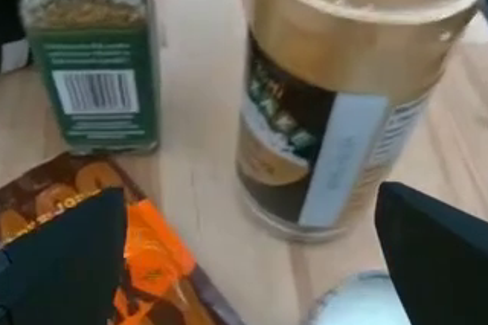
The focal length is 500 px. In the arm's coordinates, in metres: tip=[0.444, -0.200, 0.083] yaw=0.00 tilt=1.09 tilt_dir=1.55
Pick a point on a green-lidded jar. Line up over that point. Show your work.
Green-lidded jar: at (83, 2)
Where the gripper would land: (237, 320)
Gap right in the image ≈ -0.050 m
Gap up in the image ≈ 0.069 m
Image right, in the arm's axes = (cos(yaw), sin(yaw)) = (cos(0.00), sin(0.00)) = (1.000, 0.000)
Image up, in the arm's axes = (-sin(yaw), cos(yaw)) = (0.000, 1.000)
Move = gap right * image right + gap up * image up = -0.050 * (1.000, 0.000) + 0.069 * (0.000, 1.000) = (-0.050, 0.069) m
Goal = tip + move = (0.444, -0.200) + (-0.050, 0.069) = (0.394, -0.131) m
Distance to move = sqrt((-0.050)^2 + 0.069^2) = 0.085 m
Already lined up (within 0.02 m)? 0.085 >= 0.02, so no
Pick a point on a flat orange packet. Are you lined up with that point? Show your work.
Flat orange packet: at (163, 319)
Where the gripper would land: (237, 320)
Gap right in the image ≈ -0.023 m
Gap up in the image ≈ -0.003 m
Image right, in the arm's axes = (cos(yaw), sin(yaw)) = (cos(0.00), sin(0.00)) = (1.000, 0.000)
Image up, in the arm's axes = (-sin(yaw), cos(yaw)) = (0.000, 1.000)
Move = gap right * image right + gap up * image up = -0.023 * (1.000, 0.000) + (-0.003) * (0.000, 1.000) = (-0.023, -0.003) m
Goal = tip + move = (0.444, -0.200) + (-0.023, -0.003) = (0.421, -0.203) m
Distance to move = sqrt((-0.023)^2 + (-0.003)^2) = 0.023 m
Lined up (within 0.02 m)? 0.023 >= 0.02, so no
